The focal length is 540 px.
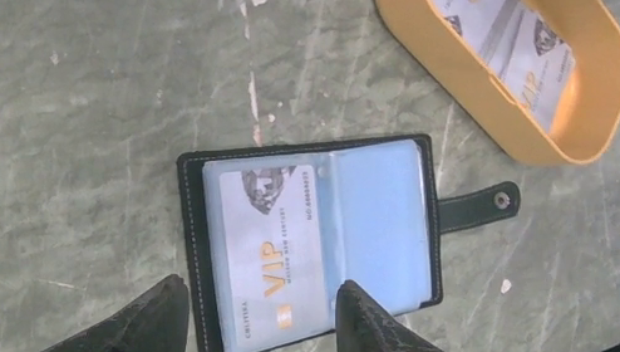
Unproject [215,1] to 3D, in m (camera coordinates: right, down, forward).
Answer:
(-0.047, -0.085, 0.272)

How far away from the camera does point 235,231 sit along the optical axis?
0.26 meters

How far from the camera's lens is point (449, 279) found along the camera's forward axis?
0.34 m

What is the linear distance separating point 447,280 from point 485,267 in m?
0.03

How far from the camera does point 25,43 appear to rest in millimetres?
227

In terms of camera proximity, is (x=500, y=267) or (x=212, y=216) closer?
(x=212, y=216)

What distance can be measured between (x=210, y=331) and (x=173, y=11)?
0.502ft

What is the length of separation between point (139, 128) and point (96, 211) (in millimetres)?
43

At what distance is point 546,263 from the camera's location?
0.39 m

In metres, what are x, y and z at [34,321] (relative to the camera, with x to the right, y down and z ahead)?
(-0.119, 0.062, 0.223)

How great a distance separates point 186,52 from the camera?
0.863 ft

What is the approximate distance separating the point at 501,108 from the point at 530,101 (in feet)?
0.19

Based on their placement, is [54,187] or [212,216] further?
[212,216]

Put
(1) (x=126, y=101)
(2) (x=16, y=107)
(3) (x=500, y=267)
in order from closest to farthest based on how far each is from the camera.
(2) (x=16, y=107) < (1) (x=126, y=101) < (3) (x=500, y=267)

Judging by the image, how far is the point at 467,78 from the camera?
0.32 m

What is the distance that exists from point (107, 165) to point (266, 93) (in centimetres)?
8.9

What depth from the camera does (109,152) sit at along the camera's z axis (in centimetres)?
24.2

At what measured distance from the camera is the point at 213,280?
254 millimetres

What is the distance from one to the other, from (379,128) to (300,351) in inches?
5.27

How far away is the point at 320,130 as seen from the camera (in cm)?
30.0

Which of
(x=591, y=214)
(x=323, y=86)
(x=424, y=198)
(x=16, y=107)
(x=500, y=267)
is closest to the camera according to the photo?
(x=16, y=107)

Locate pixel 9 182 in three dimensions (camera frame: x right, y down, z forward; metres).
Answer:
(-0.126, 0.003, 0.221)

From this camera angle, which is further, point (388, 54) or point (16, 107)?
point (388, 54)
